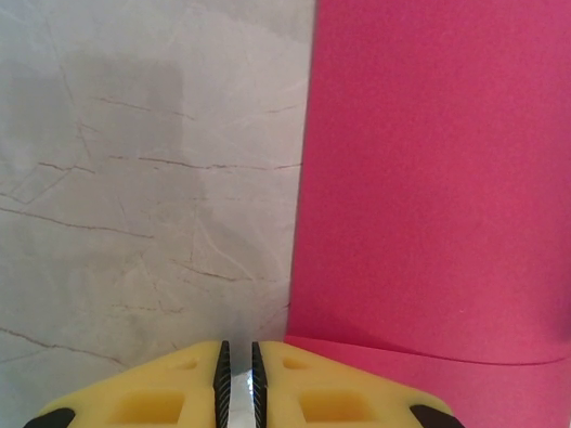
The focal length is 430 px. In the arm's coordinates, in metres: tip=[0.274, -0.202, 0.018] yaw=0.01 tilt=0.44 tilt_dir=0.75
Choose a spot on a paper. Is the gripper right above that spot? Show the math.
Paper: at (443, 230)
Where the gripper would land: (237, 358)
Gap right in the image: about 0.047 m
Gap up in the image: about 0.028 m
Image right, in the arm's axes = (cos(yaw), sin(yaw)) = (cos(0.01), sin(0.01)) = (1.000, 0.010)
Image up, in the arm's axes = (-sin(yaw), cos(yaw)) = (-0.010, 1.000)
Move = gap right * image right + gap up * image up = 0.047 * (1.000, 0.010) + 0.028 * (-0.010, 1.000) = (0.047, 0.028) m
Goal = tip + move = (0.274, -0.202) + (0.047, 0.028) = (0.321, -0.174) m
Distance to move = sqrt(0.047^2 + 0.028^2) = 0.055 m
Lined up (within 0.02 m)? 0.055 >= 0.02, so no
